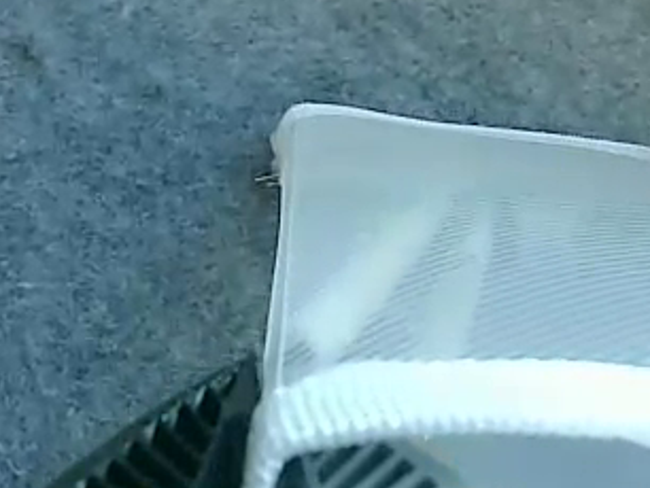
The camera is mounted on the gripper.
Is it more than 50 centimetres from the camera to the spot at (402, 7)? Nope
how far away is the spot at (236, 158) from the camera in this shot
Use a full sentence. The distance between the lens and the spot at (236, 158) is 29.4 centimetres.
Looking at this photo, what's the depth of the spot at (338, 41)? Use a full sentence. The camera sees the spot at (338, 41) at a depth of 31.3 centimetres.
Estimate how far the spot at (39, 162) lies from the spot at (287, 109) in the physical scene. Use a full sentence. The spot at (287, 109) and the spot at (39, 162) sit about 7.8 centimetres from each other.
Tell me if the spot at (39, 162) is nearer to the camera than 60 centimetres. Yep
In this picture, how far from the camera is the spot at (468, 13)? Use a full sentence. In camera coordinates, the spot at (468, 13) has a depth of 32.1 centimetres.
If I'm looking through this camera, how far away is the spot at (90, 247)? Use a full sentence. From where the picture was taken, the spot at (90, 247) is about 27.9 centimetres away.
